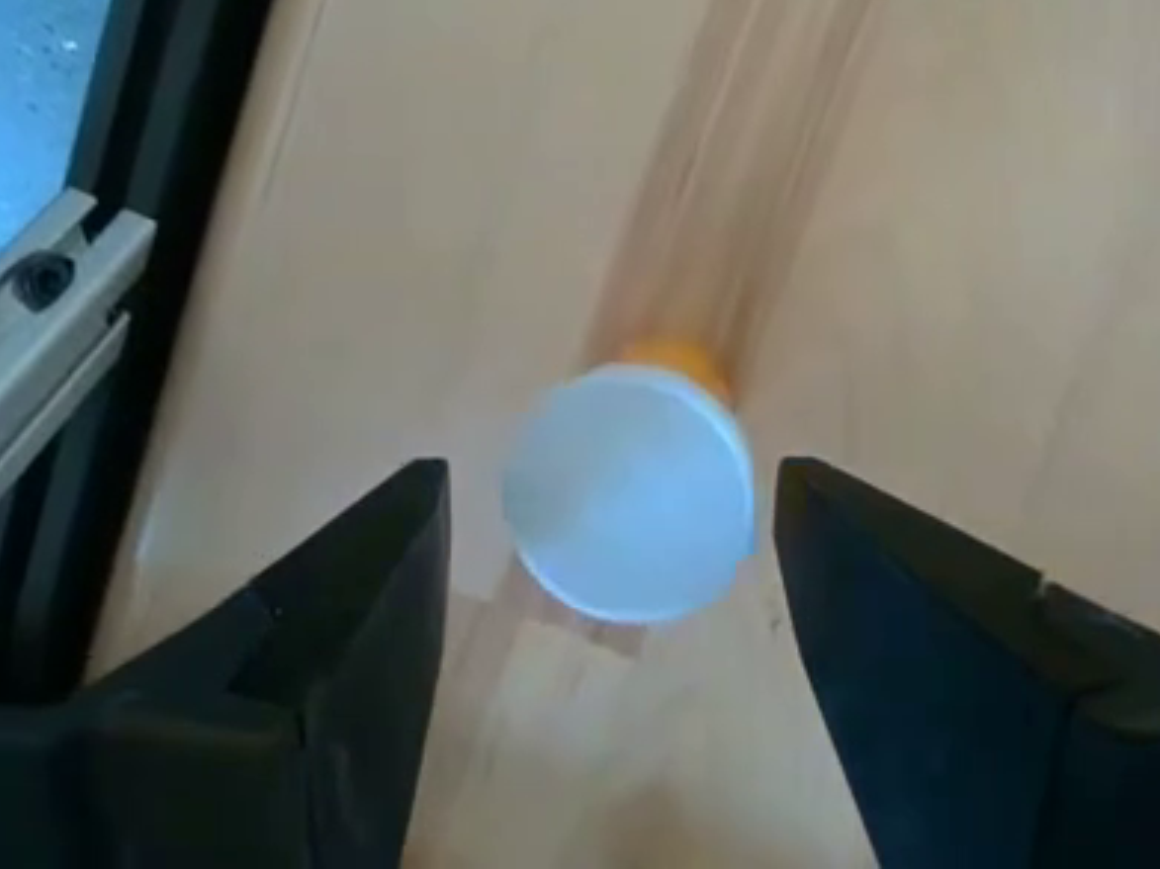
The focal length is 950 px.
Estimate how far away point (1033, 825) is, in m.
0.062
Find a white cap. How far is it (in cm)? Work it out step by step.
Position in the image: (627, 487)
Endpoints: (628, 366), (628, 624)
Span in pixels = 624 - 366 = 258 px
Actual span ≈ 2.7 cm
Depth = focal length × actual span / span in pixels = 950 × 2.7 / 258 = 9.9 cm
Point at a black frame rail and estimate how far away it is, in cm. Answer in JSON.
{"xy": [188, 129], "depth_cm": 16.6}
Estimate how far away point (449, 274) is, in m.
0.169
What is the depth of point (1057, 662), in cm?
6.1
